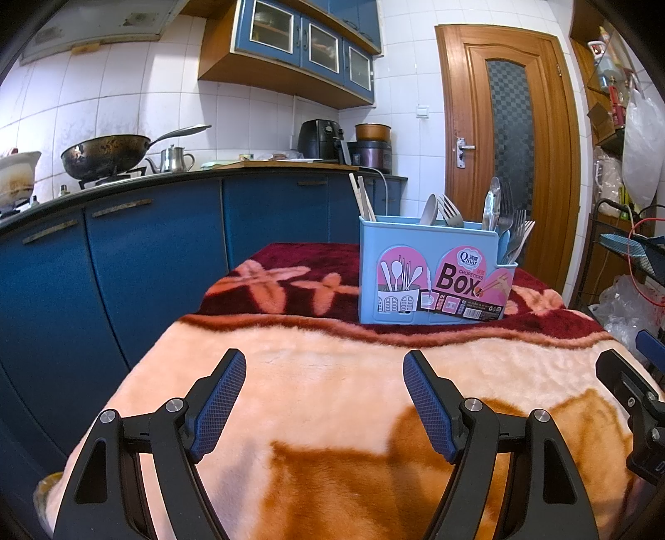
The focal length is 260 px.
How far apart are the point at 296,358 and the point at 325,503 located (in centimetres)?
12.7

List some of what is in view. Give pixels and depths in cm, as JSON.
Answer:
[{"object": "light-blue utensil box", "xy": [432, 274], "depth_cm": 24.3}, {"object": "blanket-covered table", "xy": [333, 374], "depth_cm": 19.3}, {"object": "wooden door", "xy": [507, 150], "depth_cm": 101.1}]

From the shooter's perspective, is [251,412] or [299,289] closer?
[251,412]

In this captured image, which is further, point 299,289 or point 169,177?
point 169,177

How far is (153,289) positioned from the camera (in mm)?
538

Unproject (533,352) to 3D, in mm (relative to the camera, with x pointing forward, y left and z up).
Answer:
(194, -212, -70)

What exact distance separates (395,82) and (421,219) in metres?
1.642

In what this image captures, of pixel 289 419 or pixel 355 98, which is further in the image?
pixel 355 98

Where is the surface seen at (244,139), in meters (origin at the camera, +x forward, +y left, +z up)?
(1.117, 0.424, 0.740)

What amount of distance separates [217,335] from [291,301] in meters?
0.109

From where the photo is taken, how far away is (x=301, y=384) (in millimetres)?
182

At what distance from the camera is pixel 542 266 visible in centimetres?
109.9

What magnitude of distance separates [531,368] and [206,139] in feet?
4.346

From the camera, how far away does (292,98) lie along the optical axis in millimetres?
1251

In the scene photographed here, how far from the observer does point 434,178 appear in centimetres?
139.0

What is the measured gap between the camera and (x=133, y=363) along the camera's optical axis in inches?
20.27

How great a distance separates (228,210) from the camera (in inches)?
26.09

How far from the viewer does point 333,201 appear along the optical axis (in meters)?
1.023
